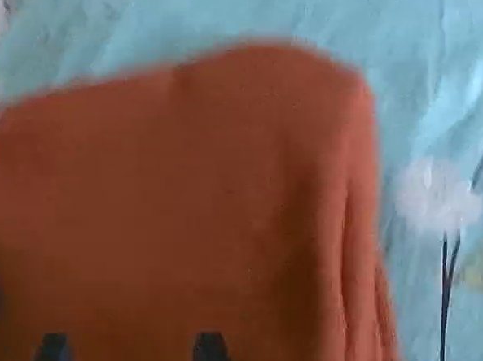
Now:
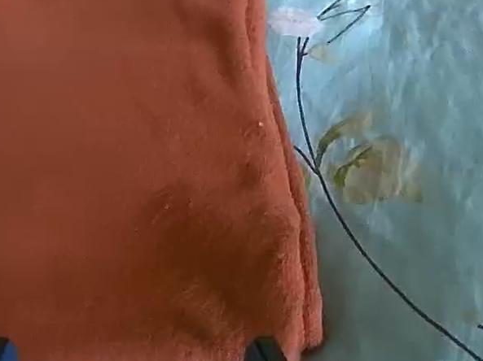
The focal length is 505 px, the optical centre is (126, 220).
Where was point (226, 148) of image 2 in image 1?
out of view
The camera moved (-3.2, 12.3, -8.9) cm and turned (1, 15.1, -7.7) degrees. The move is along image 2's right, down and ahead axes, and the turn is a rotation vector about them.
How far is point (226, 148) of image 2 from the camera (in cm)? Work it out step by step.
Same point in image 1: out of view, so can't triangulate
Depth ≈ 18.2 cm
